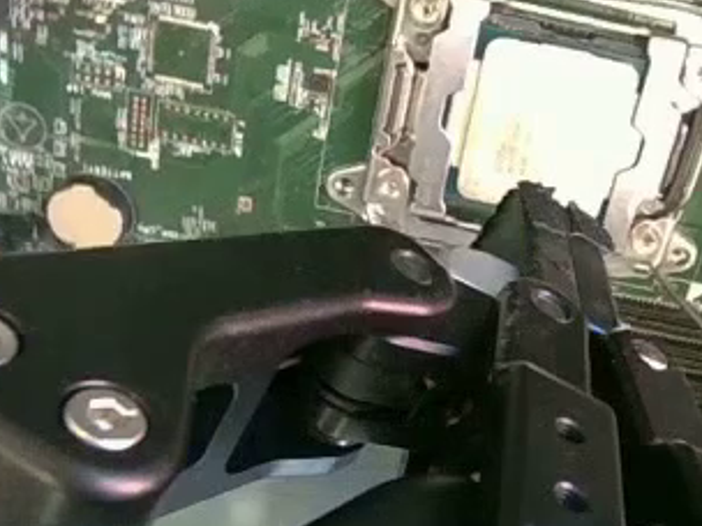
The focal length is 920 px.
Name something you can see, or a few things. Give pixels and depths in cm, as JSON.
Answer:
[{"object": "cpu cover", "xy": [412, 88], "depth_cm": 23.0}]

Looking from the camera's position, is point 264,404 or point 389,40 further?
point 389,40

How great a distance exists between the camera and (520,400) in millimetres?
91

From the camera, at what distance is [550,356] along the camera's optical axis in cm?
10.7

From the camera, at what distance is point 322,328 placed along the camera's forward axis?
0.326 ft

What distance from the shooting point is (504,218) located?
158 mm

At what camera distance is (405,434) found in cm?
11.2

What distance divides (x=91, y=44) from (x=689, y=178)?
15.5 centimetres

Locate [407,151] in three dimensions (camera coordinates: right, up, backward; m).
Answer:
(0.015, 0.029, -0.240)

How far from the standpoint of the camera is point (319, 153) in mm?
245

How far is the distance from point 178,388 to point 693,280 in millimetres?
202

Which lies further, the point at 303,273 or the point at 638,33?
the point at 638,33

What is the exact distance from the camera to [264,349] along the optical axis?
0.309 ft

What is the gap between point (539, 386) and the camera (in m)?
0.095

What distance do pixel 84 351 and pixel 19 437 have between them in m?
0.011

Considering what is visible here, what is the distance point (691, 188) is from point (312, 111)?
100 mm

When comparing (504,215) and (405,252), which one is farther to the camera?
(504,215)

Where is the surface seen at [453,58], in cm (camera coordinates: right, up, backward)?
(2.5, 5.0, -22.3)
